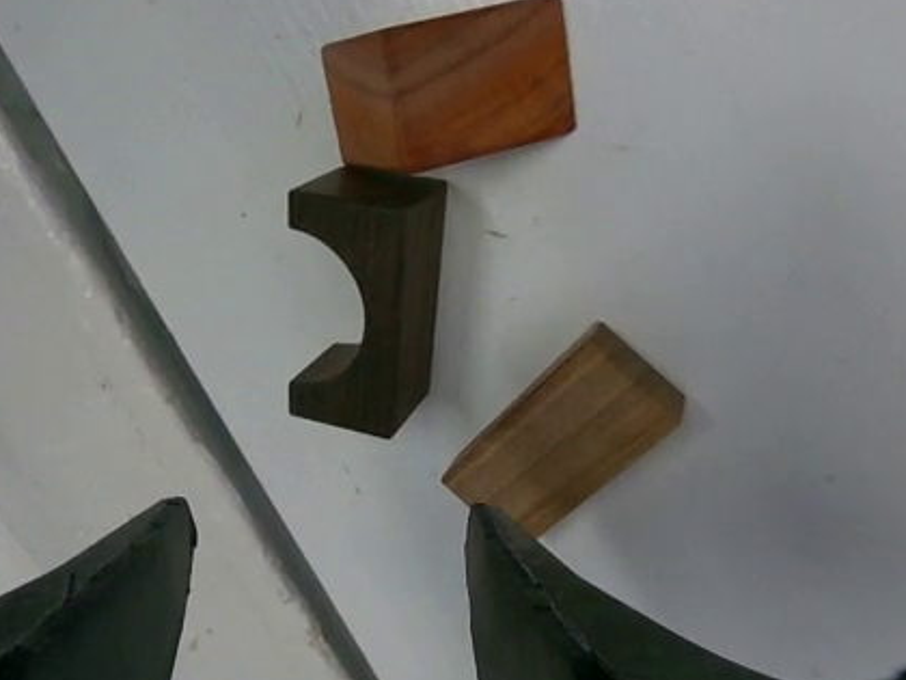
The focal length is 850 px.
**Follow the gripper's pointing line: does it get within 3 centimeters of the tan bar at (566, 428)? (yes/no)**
no

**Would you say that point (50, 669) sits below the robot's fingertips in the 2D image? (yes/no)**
Yes.

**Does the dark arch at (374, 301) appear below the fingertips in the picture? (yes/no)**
No.

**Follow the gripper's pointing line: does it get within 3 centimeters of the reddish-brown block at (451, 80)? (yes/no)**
no

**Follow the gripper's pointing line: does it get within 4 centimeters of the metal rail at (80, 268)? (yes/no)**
no

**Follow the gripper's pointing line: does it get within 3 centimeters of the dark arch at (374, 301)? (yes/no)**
yes

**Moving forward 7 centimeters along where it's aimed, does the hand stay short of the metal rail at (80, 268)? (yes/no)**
yes

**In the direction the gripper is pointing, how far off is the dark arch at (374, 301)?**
66 millimeters in the pointing direction.

